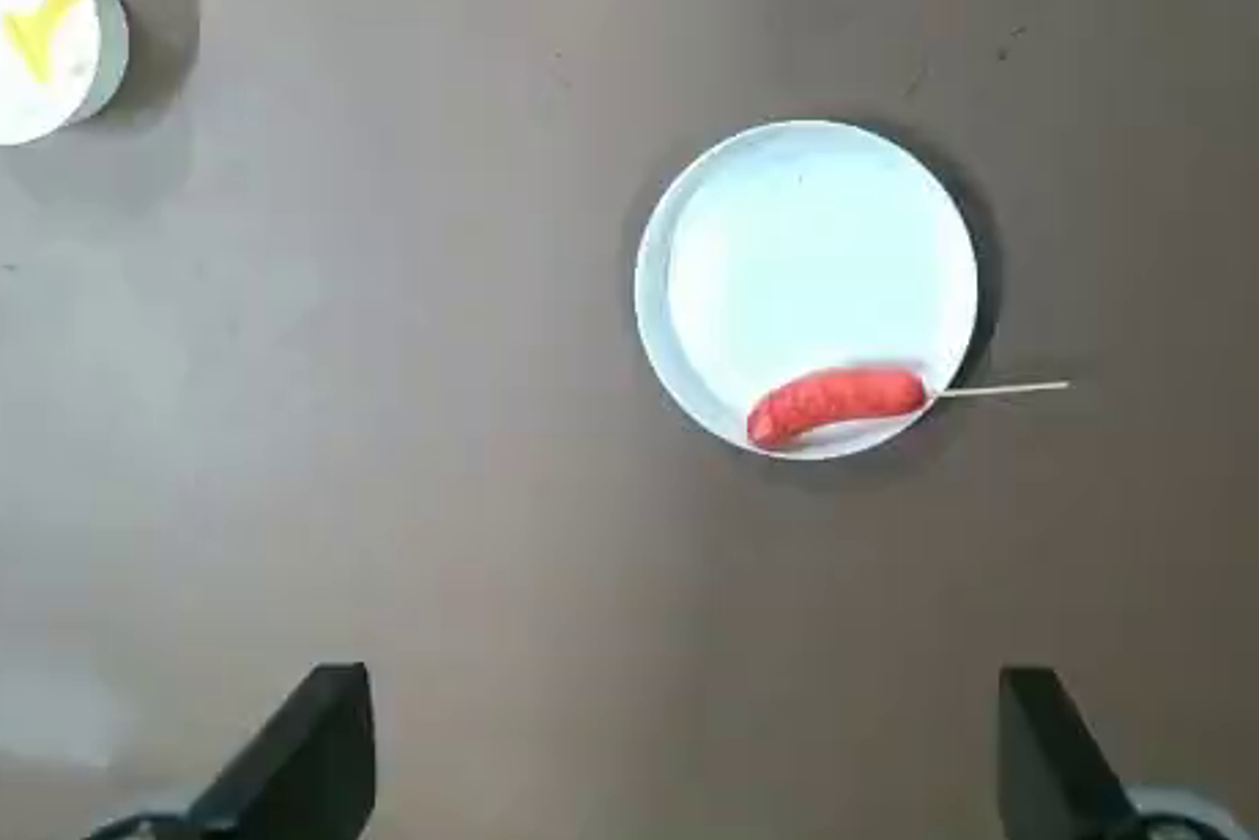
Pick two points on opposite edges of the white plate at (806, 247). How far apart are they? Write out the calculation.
Real size ≈ 18.5 cm
Edge pixels: (638, 329), (962, 218)
Size in the image = √((962 − 638)² + (329 − 218)²) = 342 px
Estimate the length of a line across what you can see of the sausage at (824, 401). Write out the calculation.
Real size ≈ 9.4 cm
Edge pixels: (747, 421), (917, 379)
Size in the image = √((917 − 747)² + (421 − 379)²) = 175 px
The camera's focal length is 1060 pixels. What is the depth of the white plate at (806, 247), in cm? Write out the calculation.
Distance from the camera = focal length × real size ÷ size in the image = 1060 × 18.5 ÷ 342 = 57.3 cm
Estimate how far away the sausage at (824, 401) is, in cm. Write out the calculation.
Distance from the camera = focal length × real size ÷ size in the image = 1060 × 9.4 ÷ 175 = 56.9 cm
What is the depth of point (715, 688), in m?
0.62
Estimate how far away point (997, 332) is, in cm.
58.7
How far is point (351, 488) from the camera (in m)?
0.62
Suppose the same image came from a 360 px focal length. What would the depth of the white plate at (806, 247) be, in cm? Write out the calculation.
Distance from the camera = focal length × real size ÷ size in the image = 360 × 18.5 ÷ 342 = 19.5 cm
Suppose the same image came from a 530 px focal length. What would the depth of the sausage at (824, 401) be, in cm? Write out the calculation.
Distance from the camera = focal length × real size ÷ size in the image = 530 × 9.4 ÷ 175 = 28.5 cm
